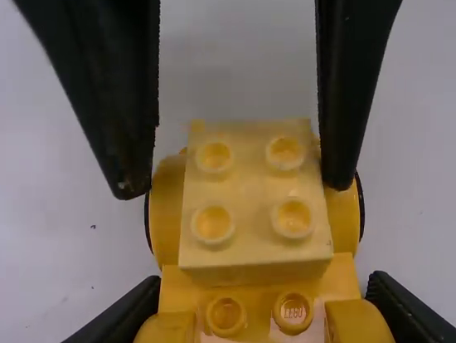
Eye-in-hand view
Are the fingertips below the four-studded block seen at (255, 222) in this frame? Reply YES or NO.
YES
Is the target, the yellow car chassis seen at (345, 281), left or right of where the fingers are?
right
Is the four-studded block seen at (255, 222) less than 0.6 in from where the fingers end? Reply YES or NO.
NO
